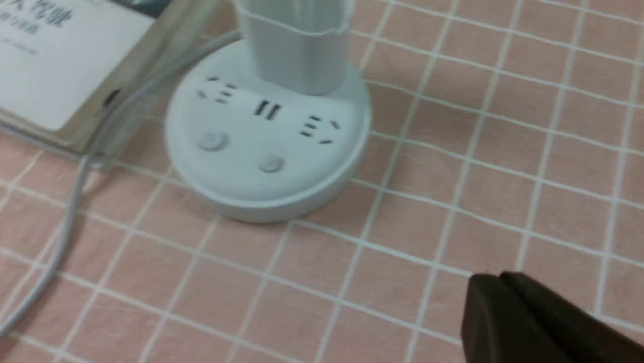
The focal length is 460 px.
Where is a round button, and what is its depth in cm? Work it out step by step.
Location: (271, 164)
Endpoints: (259, 163), (284, 163)
Size in pixels = 284 − 259 = 25 px
Physical size ≈ 1.5 cm
Depth = focal length × physical size ÷ size in pixels = 460 × 1.5 ÷ 25 = 27.6 cm
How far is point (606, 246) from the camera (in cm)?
28.3
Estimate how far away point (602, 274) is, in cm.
27.6
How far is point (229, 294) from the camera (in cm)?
27.5
